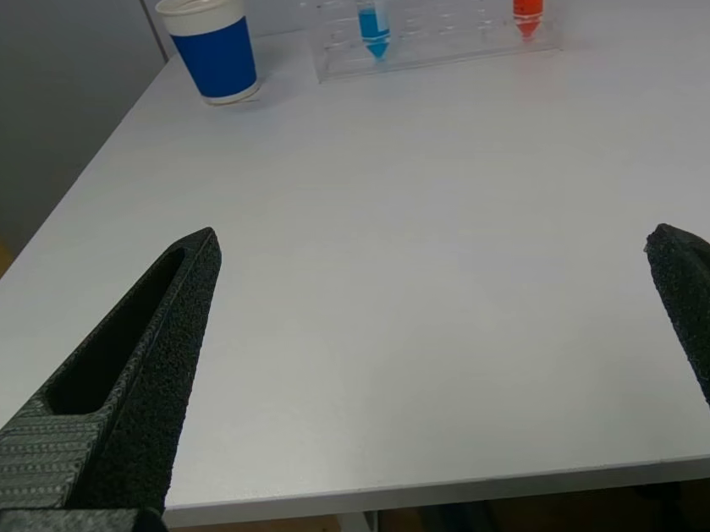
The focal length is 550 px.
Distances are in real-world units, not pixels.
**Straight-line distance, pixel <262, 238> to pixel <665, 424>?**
around 0.253 meters

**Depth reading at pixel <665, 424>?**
around 0.214 meters

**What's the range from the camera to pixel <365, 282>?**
around 0.312 meters

